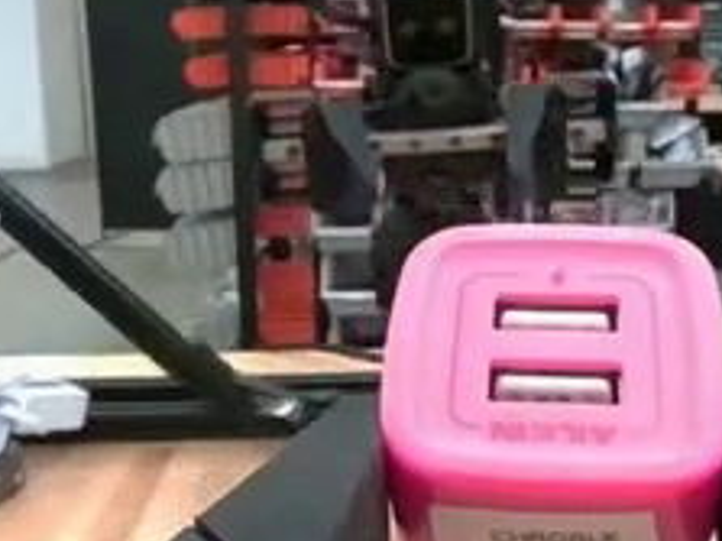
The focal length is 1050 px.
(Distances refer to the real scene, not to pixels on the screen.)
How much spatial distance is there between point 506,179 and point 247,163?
7.329ft

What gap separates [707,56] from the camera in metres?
2.277

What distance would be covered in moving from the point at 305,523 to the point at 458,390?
0.092 ft

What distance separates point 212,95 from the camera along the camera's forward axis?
2.795 metres

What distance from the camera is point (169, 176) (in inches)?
109.65

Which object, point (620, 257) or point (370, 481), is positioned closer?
point (370, 481)

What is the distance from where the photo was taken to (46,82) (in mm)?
5229

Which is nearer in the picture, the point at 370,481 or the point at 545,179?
the point at 370,481

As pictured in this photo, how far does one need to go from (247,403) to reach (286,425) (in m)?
0.029

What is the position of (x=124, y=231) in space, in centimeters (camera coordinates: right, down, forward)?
(-103.4, -17.3, 474.9)

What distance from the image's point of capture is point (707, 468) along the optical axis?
9.3 cm

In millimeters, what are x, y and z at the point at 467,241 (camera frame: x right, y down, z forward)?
(12, -3, 111)

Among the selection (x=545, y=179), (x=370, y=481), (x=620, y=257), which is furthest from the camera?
(x=545, y=179)

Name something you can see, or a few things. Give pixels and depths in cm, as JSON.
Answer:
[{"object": "pink-red charger block", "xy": [558, 448], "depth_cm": 9.5}]

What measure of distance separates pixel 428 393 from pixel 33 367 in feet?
2.559

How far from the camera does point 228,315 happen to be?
9.210 feet

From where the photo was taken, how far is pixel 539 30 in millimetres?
2198

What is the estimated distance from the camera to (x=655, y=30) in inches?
86.21
